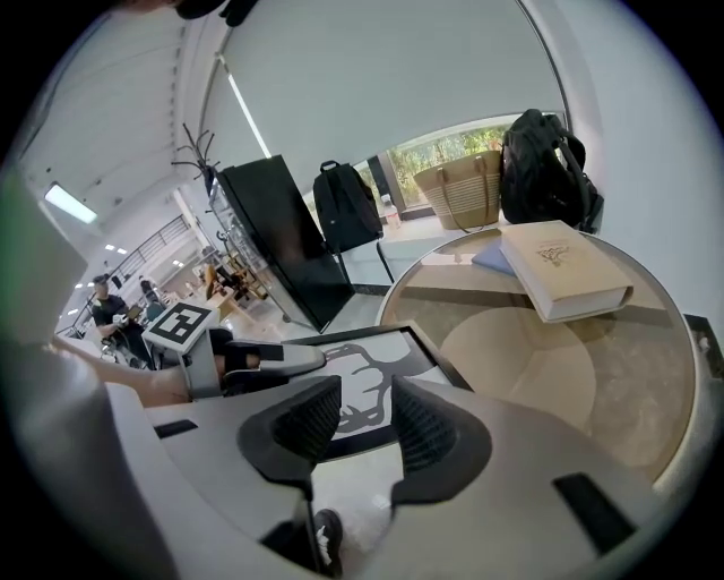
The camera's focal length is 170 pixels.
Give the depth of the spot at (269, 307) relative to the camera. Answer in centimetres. About 197.0 centimetres.
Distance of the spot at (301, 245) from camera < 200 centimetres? Yes
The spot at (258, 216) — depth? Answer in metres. Its depth is about 0.775 metres.
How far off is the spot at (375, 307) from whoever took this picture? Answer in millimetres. That's 1145 millimetres.
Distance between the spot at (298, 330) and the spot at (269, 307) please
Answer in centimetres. The distance is about 91.2 centimetres.
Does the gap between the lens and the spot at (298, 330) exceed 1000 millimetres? Yes
